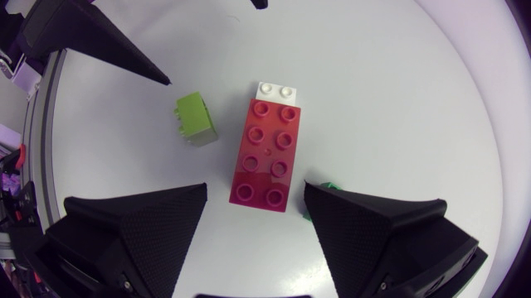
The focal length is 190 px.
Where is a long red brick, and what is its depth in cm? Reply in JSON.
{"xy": [267, 153], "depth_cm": 11.2}
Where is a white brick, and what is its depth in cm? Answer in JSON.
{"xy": [276, 89], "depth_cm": 14.8}
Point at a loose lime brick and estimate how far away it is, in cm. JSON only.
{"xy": [195, 120], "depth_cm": 12.6}
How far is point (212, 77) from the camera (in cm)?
17.1
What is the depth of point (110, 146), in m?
0.149
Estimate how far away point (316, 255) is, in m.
0.131
